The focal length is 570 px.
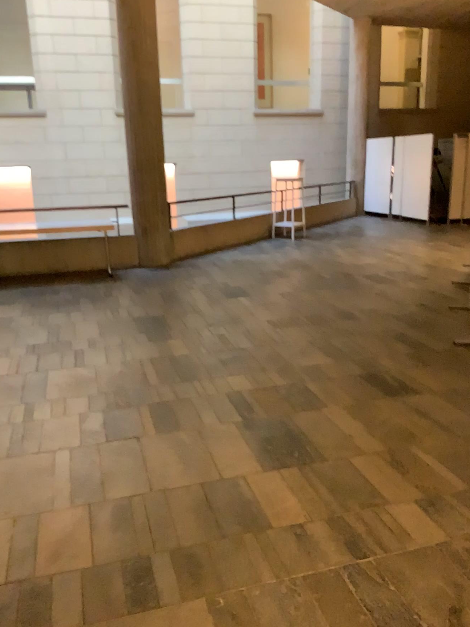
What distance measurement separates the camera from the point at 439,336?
4.82 meters

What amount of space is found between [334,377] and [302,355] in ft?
1.57

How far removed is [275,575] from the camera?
2167 mm

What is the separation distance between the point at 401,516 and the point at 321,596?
614 mm

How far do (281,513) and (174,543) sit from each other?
1.62 feet

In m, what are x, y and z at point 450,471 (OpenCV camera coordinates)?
(1.07, 0.78, 2.83)

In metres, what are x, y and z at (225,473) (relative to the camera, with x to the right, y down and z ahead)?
(-0.05, 0.81, 2.90)

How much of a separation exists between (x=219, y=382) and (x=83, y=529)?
5.60ft

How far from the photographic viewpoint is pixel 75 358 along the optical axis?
15.0 feet

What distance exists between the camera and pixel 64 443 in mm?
3236

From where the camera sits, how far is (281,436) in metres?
3.26

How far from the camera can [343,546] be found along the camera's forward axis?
2317mm

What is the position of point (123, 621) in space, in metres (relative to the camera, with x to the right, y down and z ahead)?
(-0.39, 1.06, 1.99)

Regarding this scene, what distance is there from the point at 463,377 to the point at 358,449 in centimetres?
136

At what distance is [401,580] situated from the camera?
2.12m

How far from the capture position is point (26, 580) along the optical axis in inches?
86.1

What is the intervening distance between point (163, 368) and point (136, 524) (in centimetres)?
187

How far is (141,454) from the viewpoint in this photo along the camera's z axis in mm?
3097
